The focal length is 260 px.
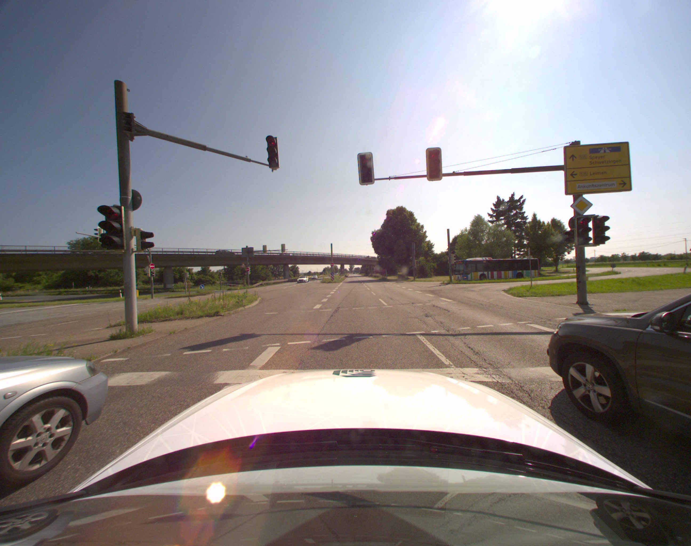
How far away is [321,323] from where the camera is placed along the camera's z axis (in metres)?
7.83

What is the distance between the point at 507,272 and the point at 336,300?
93.4 feet

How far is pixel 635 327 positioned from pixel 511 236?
168ft

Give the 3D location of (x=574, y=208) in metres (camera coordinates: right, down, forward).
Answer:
(9.40, -2.60, 10.84)

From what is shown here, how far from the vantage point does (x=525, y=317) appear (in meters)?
8.06

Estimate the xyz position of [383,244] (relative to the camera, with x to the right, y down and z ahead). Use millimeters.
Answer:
(6637, -5398, 51914)

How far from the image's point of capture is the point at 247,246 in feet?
137

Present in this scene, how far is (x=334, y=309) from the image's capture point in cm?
1096

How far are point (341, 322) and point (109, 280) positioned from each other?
97.1 meters

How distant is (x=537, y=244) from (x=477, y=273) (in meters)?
26.9

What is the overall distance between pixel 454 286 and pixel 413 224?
2822 cm

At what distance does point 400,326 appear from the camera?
722 cm

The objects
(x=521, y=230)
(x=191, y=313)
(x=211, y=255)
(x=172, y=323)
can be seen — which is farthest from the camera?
(x=521, y=230)

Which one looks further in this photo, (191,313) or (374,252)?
(374,252)

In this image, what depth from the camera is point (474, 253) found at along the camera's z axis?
47.3m

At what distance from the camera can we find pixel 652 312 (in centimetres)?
201

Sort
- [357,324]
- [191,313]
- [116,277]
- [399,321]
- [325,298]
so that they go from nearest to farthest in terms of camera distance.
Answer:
1. [357,324]
2. [399,321]
3. [191,313]
4. [325,298]
5. [116,277]

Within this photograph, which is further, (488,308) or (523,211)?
(523,211)

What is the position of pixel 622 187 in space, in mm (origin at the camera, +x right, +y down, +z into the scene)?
(11128, -3390, 10579)

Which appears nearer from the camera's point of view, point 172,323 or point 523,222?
point 172,323

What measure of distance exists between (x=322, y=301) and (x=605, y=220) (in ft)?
41.8

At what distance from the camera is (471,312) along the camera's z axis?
9296 mm

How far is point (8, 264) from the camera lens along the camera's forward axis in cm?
3539
